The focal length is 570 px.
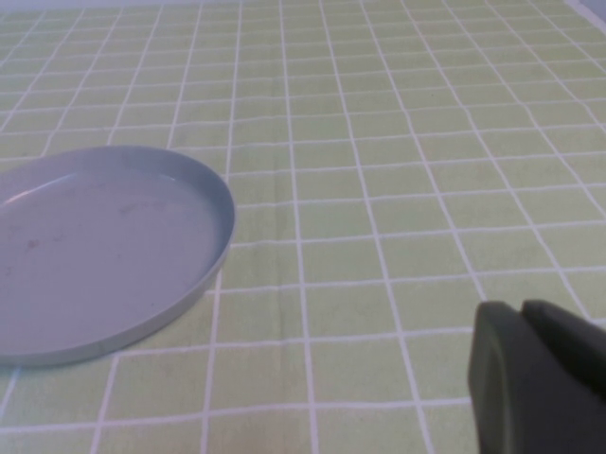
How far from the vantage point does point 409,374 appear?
0.903ft

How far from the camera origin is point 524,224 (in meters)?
0.359

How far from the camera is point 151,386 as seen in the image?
273 mm

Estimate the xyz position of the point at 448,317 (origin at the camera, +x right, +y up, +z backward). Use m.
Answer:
(0.077, -0.041, -0.302)

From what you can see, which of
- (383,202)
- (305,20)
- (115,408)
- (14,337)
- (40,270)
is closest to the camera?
(115,408)

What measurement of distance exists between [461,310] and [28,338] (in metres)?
0.225

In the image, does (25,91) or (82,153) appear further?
(25,91)

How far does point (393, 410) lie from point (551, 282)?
12.6 centimetres

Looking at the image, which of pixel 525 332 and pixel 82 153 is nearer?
pixel 525 332

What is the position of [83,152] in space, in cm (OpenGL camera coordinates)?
(-15.5, 6.2, -41.2)

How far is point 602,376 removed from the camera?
8.6 cm

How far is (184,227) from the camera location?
36.1 centimetres

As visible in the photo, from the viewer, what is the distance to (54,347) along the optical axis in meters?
0.291

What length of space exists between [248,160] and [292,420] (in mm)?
224

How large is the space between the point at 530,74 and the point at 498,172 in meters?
0.171

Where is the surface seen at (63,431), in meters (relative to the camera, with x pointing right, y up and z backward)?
(-0.105, -0.085, -0.256)

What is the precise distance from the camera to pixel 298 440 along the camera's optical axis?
0.817 feet

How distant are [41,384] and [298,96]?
326 mm

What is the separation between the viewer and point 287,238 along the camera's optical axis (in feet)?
1.168

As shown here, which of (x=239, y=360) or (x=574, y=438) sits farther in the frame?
(x=239, y=360)

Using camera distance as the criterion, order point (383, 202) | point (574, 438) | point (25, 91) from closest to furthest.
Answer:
point (574, 438)
point (383, 202)
point (25, 91)

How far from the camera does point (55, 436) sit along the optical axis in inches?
10.02

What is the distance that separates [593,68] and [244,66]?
1.059ft
